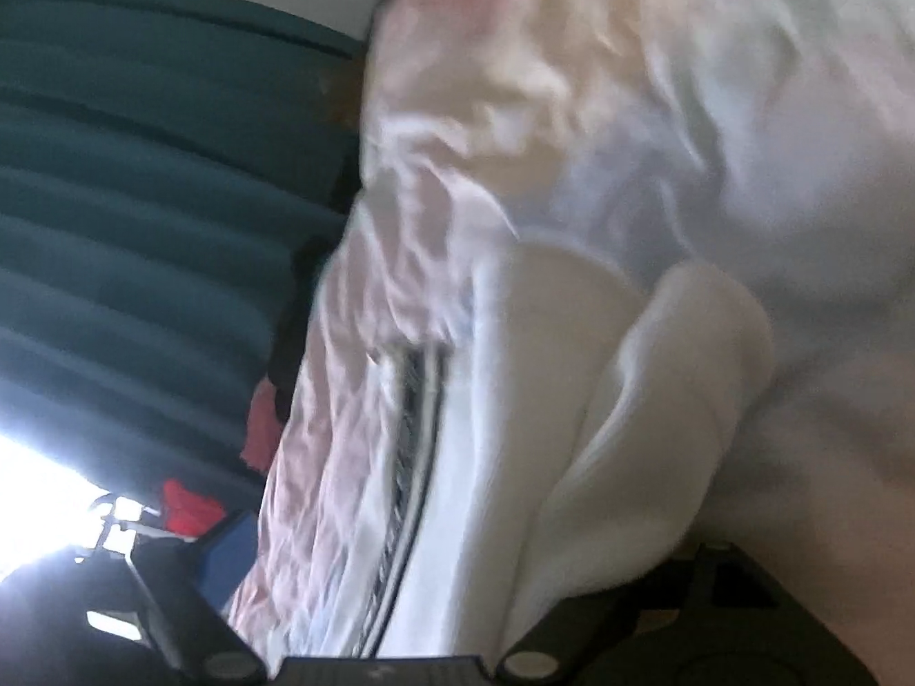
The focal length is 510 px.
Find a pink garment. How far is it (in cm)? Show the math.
Position in the image: (264, 430)
Edges: (257, 471), (271, 383)
Span in the image = √((271 − 257)² + (471 − 383)²) = 89 px
Actual span ≈ 26.2 cm
Distance from the camera = focal length × actual span / span in the image = 510 × 26.2 / 89 = 150.1 cm
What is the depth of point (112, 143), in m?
1.430
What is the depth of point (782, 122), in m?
0.122
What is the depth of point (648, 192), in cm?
18.8
